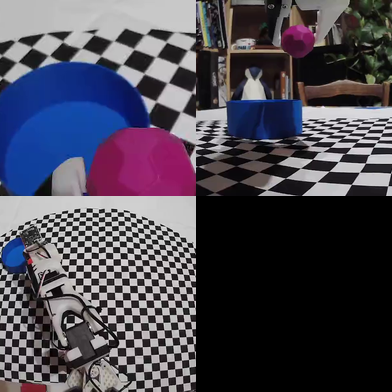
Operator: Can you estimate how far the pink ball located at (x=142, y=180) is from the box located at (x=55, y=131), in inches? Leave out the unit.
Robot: 5.9
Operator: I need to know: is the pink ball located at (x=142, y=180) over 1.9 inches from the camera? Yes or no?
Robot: yes
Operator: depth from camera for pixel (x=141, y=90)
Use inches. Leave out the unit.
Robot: 10.6
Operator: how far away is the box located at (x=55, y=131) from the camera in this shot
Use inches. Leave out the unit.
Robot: 9.9
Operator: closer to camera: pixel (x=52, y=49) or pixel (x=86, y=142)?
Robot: pixel (x=86, y=142)
